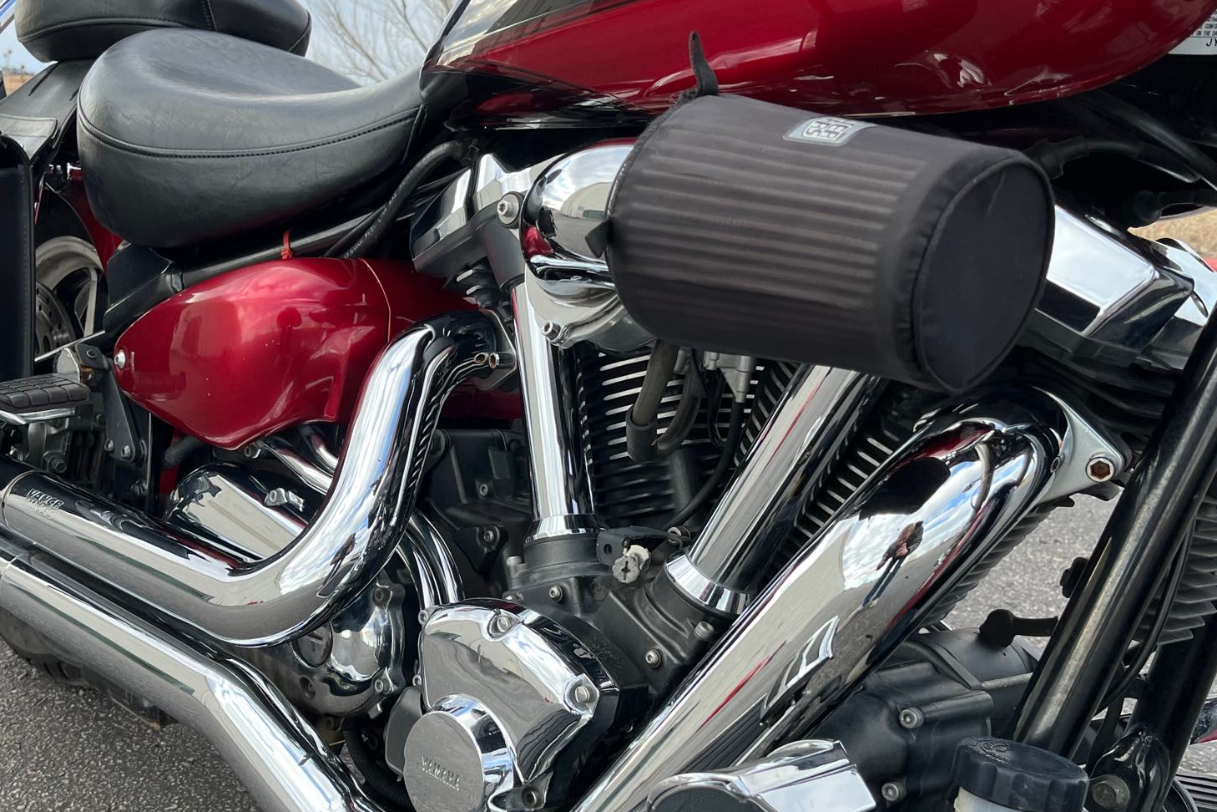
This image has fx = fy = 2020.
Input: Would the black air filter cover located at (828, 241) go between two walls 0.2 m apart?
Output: yes
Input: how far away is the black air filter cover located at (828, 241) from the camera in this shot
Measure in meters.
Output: 0.97 m
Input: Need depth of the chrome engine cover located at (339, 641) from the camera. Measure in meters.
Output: 1.43 m
